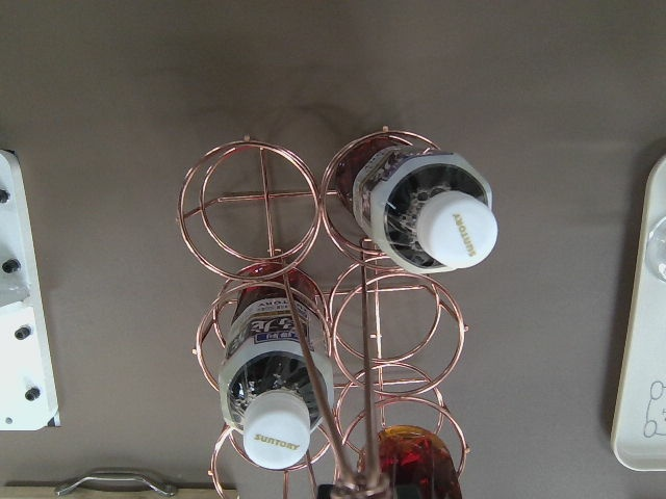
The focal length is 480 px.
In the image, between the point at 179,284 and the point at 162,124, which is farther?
the point at 179,284

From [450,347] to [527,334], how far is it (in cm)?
7.0

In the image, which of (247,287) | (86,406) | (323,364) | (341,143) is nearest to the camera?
(323,364)

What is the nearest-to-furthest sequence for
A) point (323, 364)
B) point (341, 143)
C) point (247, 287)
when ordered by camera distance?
point (323, 364) → point (247, 287) → point (341, 143)

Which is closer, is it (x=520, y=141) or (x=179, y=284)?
(x=520, y=141)

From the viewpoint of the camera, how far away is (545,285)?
42.8cm

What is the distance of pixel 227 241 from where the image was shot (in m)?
0.42

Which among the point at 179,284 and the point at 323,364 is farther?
the point at 179,284

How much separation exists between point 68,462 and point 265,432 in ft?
1.18

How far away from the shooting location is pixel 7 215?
0.40m

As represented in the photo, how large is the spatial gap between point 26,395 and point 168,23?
346 millimetres

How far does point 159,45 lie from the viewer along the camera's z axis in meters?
0.38

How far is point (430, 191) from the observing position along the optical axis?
222mm

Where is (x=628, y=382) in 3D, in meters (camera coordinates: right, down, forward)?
(0.274, 0.121, 0.449)

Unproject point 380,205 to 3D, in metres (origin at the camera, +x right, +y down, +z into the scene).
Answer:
(0.023, -0.023, 0.238)

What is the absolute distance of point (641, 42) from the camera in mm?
379

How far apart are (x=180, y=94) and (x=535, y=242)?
0.32 meters

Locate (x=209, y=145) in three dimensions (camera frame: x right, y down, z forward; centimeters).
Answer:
(-10.2, -8.8, 39.8)

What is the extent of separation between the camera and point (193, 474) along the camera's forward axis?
1.546 feet

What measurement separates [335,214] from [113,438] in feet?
0.99

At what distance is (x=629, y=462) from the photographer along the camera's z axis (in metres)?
0.46

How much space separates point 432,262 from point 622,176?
0.899 feet

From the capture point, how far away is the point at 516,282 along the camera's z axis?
0.43 meters
